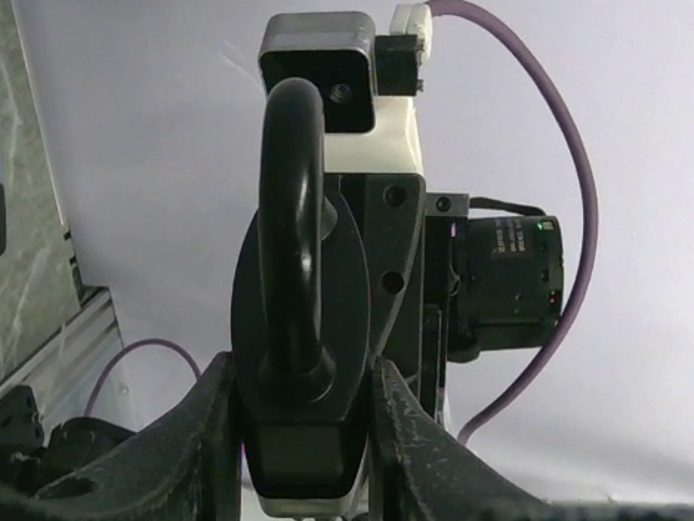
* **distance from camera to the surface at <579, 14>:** 60.1 cm
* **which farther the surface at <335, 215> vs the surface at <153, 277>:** the surface at <153, 277>
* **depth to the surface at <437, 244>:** 26.0 cm
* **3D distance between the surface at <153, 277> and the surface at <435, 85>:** 38.8 cm
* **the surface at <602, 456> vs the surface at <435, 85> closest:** the surface at <435, 85>
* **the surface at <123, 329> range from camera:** 79.0 cm
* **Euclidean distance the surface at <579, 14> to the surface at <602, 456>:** 50.9 cm
